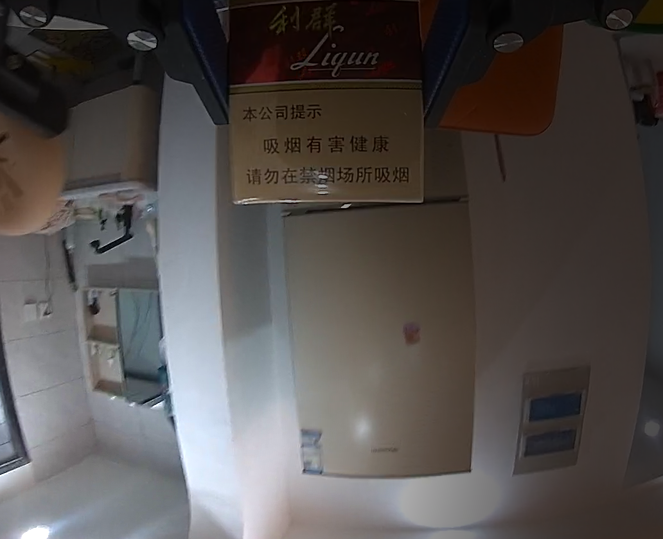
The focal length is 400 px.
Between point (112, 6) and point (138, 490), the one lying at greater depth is point (138, 490).
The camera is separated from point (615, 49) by 1.27 metres.
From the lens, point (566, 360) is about 1.42 metres away.
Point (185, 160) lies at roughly 1.25 metres from the camera.
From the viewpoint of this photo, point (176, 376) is 1.30 metres away.
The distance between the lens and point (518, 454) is 1.48 metres.
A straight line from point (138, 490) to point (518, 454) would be 1.89 metres long.
